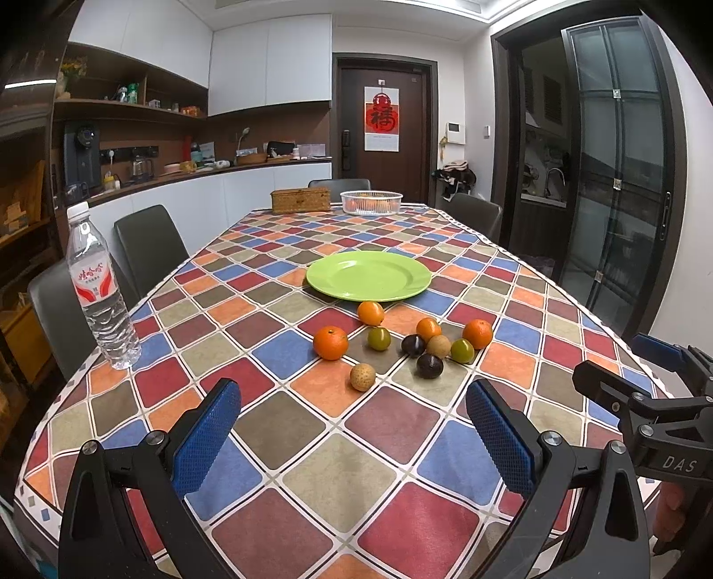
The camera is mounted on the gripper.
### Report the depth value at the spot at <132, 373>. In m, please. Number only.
0.26

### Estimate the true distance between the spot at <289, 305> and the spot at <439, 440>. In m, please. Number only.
0.30

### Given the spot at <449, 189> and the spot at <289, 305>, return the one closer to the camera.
spot at <289, 305>

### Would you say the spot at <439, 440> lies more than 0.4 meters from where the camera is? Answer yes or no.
No

